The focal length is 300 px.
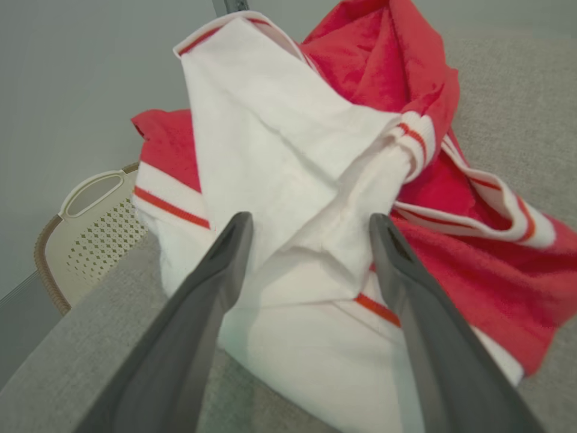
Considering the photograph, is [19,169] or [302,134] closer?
[302,134]

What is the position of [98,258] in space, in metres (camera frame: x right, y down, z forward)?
(-0.336, 0.074, 0.533)

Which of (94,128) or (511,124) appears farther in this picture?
(94,128)

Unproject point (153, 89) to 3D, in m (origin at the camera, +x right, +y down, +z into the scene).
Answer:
(-0.229, -0.215, 0.501)

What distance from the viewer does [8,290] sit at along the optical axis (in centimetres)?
46.6

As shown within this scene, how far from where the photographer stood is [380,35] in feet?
0.526

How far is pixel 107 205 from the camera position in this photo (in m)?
0.521

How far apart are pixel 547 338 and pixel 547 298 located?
15 mm

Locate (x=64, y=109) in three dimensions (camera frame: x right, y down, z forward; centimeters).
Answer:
(-31.3, -15.0, 41.1)

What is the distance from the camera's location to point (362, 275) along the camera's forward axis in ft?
0.325

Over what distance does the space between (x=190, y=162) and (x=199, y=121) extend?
0.020 metres

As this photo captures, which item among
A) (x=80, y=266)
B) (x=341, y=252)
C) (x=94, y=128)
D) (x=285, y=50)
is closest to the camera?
(x=341, y=252)

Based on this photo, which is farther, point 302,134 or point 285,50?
point 285,50

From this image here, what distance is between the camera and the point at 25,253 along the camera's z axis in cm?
46.8

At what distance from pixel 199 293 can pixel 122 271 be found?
0.343 ft

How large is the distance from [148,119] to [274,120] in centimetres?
7.4

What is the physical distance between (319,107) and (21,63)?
17.73 inches

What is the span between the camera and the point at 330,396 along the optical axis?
0.297ft

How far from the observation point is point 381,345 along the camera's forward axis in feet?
0.305

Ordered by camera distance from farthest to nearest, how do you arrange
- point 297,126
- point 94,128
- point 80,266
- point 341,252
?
point 80,266, point 94,128, point 297,126, point 341,252

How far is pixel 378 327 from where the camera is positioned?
0.095 metres

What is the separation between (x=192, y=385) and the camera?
0.211ft

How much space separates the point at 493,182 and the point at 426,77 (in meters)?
0.057
